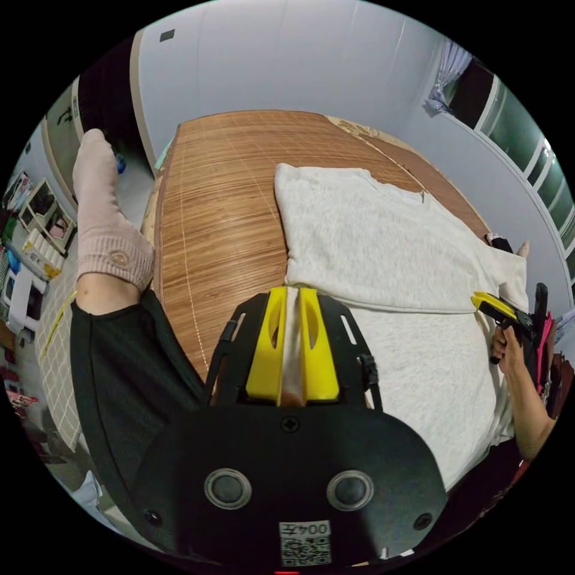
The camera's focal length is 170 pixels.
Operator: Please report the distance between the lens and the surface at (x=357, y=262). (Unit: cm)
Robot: 24.3 cm
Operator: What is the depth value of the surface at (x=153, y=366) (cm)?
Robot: 12.9 cm
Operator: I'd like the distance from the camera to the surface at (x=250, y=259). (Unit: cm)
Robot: 24.2 cm
